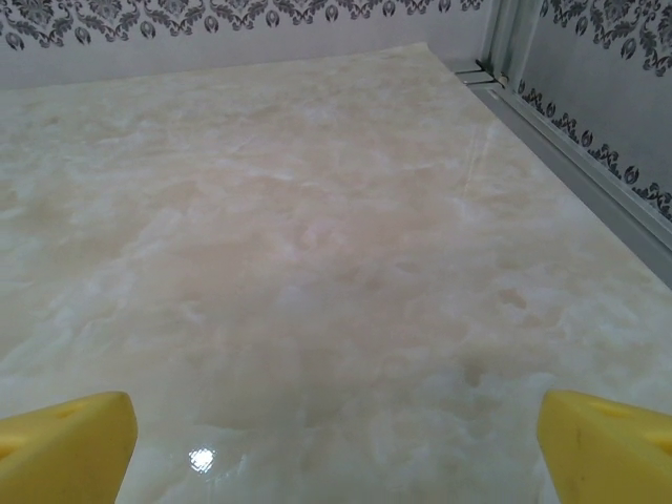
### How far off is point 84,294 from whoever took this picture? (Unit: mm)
Depth: 212 mm.

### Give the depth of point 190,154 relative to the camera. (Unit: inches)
About 12.0 in.

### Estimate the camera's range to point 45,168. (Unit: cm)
29.2 cm from the camera.

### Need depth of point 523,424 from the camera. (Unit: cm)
The camera is 16.4 cm from point 523,424.

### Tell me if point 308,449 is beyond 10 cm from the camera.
yes

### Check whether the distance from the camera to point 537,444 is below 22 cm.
yes

